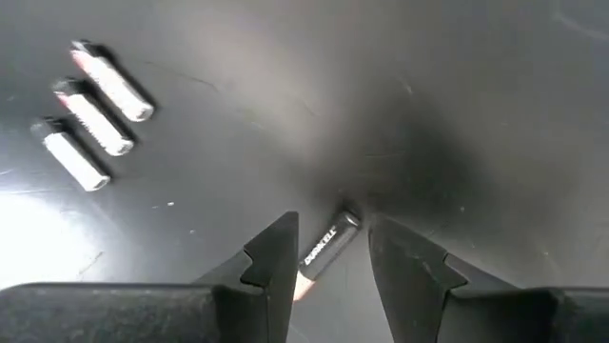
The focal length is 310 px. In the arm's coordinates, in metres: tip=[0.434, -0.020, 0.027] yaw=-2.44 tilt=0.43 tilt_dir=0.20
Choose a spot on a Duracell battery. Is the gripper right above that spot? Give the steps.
Duracell battery: at (343, 230)
Spot straight below the gripper: (351, 212)
Offset right in the image ≈ -0.003 m
Offset up in the image ≈ -0.008 m
Image right, in the arm's axes = (cos(yaw), sin(yaw)) = (cos(-2.44), sin(-2.44)) = (-0.764, -0.645)
Image up, in the arm's axes = (-sin(yaw), cos(yaw)) = (0.645, -0.764)
Move = offset right · image right + offset up · image up = -0.003 · (-0.764, -0.645) + (-0.008) · (0.645, -0.764) = (-0.003, 0.008) m
New position = tip + move = (0.434, -0.020) + (-0.003, 0.008) = (0.431, -0.012) m
Length of the move = √((-0.003)² + 0.008²) = 0.009 m
Lined up (within 0.02 m)? 0.009 < 0.02, so yes
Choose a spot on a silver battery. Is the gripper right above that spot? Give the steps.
Silver battery: at (117, 144)
Spot straight below the gripper: (351, 212)
Offset right in the image ≈ -0.112 m
Offset up in the image ≈ 0.027 m
Image right, in the arm's axes = (cos(yaw), sin(yaw)) = (cos(-2.44), sin(-2.44)) = (-0.764, -0.645)
Image up, in the arm's axes = (-sin(yaw), cos(yaw)) = (0.645, -0.764)
Move = offset right · image right + offset up · image up = -0.112 · (-0.764, -0.645) + 0.027 · (0.645, -0.764) = (0.103, 0.052) m
New position = tip + move = (0.434, -0.020) + (0.103, 0.052) = (0.537, 0.032) m
Length of the move = √(0.103² + 0.052²) = 0.115 m
Lined up (within 0.02 m)? 0.115 ≥ 0.02, so no
